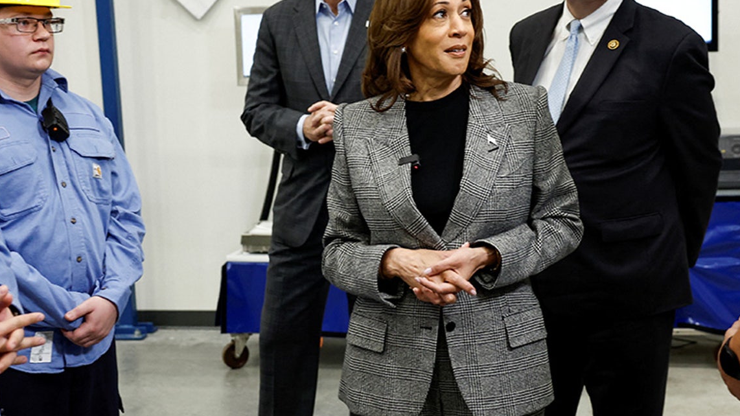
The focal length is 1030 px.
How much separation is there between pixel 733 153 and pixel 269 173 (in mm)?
2341

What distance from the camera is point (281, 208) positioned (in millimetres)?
3250

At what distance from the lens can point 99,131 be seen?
2.60 m

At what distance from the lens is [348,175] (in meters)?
2.24

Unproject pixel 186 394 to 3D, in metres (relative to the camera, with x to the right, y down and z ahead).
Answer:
(-0.81, 0.83, 4.64)

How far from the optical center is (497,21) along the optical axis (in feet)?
16.8

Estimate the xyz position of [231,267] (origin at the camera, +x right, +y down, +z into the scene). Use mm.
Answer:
(-657, 283, 4909)

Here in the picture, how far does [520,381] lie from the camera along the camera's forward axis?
2.13m

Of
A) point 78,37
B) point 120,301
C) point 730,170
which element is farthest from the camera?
point 78,37

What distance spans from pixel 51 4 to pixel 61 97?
0.23 meters

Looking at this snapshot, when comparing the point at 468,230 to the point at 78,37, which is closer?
the point at 468,230

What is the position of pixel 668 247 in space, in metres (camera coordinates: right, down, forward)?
(0.76, 0.10, 2.58)

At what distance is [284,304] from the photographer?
10.6 feet

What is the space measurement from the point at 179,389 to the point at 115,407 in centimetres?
214

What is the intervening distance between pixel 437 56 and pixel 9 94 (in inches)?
40.9

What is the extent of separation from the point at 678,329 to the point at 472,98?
3.28 m

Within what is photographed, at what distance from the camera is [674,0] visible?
15.1 ft

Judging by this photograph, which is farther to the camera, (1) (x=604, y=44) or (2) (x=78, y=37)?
(2) (x=78, y=37)

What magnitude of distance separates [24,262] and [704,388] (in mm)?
3117

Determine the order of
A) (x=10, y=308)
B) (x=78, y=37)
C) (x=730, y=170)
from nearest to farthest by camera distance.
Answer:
(x=10, y=308) → (x=730, y=170) → (x=78, y=37)

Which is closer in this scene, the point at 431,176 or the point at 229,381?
the point at 431,176

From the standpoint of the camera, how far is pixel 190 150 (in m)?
5.49

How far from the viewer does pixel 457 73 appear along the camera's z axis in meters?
2.19
